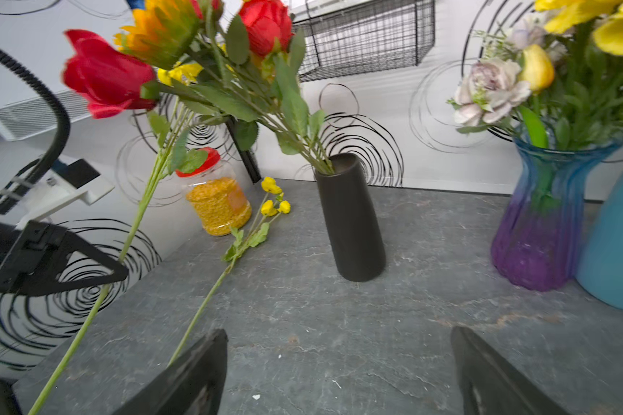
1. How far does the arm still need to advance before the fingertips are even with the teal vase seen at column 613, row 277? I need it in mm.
174 mm along the approach axis.
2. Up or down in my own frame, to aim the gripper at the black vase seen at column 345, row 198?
It's down.
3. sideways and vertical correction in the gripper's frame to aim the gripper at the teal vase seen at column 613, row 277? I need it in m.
You'd move 0.344 m to the right and 0.129 m down.
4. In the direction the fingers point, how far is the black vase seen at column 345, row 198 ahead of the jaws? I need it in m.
Looks like 0.264 m.
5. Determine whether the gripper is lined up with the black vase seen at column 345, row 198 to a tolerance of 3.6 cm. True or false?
False.
